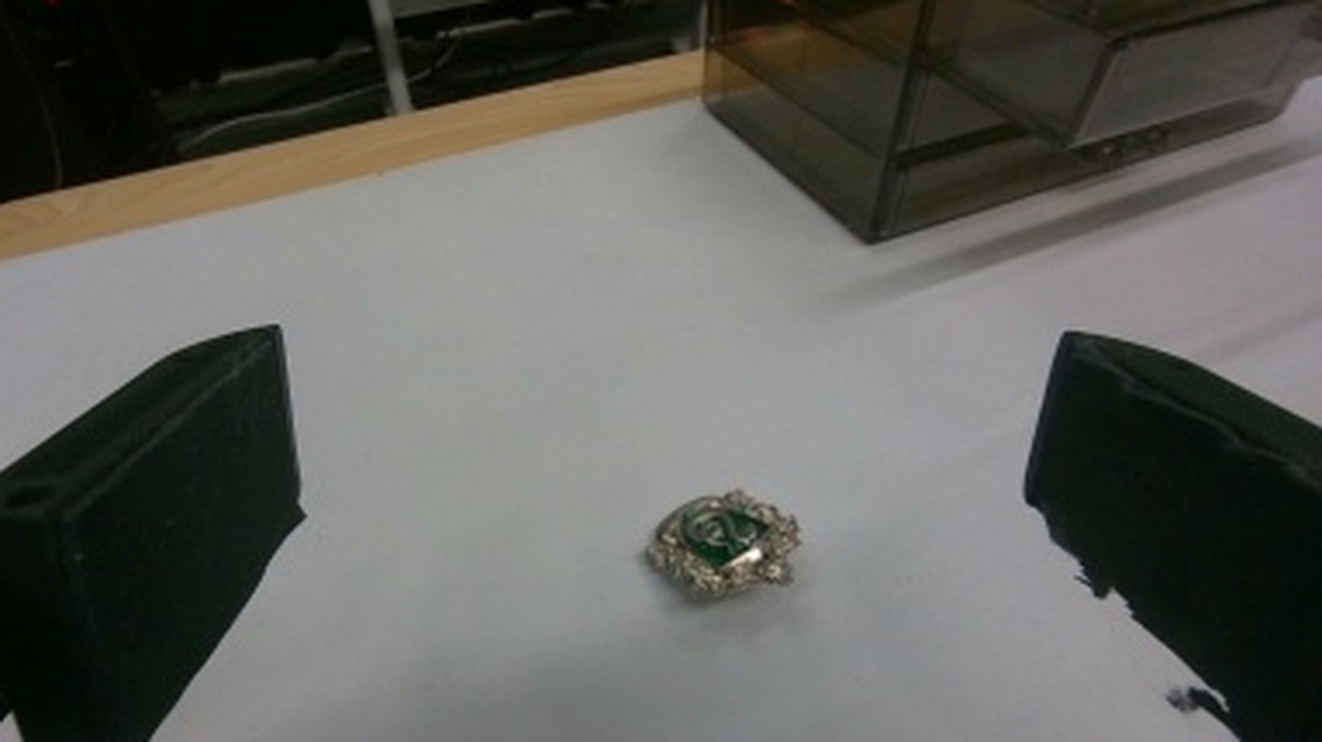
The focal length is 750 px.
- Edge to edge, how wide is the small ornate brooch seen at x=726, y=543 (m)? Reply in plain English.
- 0.037 meters
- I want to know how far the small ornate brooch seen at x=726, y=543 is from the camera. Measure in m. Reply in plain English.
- Roughly 0.188 meters.
